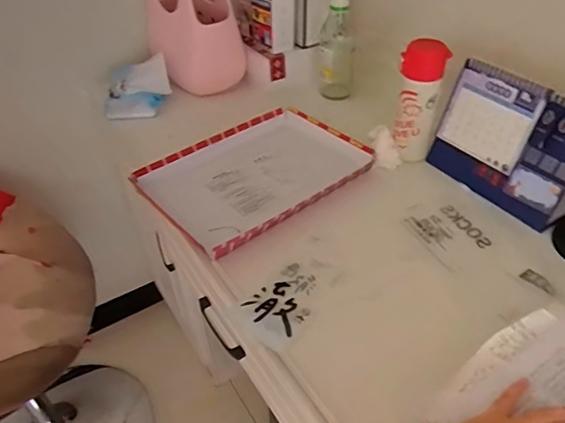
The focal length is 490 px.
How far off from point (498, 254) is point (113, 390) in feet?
3.75

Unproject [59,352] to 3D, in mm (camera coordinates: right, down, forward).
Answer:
(-374, 237, 825)

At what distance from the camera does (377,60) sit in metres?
0.97

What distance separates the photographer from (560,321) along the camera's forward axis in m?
0.52

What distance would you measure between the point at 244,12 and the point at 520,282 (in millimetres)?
731

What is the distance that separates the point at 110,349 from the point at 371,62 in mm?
1076

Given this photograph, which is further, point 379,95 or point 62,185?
point 62,185

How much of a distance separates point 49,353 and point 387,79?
2.643 feet

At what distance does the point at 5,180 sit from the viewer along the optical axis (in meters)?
1.15

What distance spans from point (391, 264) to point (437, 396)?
0.21 metres

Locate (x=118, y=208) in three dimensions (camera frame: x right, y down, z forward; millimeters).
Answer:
(-404, -7, 1212)

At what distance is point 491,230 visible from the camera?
709 mm

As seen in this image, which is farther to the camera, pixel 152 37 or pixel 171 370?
pixel 171 370

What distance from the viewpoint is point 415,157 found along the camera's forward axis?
0.82 m

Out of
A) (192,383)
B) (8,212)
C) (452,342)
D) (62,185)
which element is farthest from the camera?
(192,383)

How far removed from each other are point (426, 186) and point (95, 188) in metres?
0.79

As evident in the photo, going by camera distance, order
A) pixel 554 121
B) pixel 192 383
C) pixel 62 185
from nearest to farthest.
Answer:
pixel 554 121 < pixel 62 185 < pixel 192 383

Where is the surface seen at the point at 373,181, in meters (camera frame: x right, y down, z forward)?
(0.151, -0.049, 0.806)

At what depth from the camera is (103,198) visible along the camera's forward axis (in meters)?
1.19

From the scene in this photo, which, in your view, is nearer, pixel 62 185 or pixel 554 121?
pixel 554 121

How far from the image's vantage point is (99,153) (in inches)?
43.41

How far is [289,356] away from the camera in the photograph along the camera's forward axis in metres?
0.57

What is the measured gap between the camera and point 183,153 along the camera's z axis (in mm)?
844
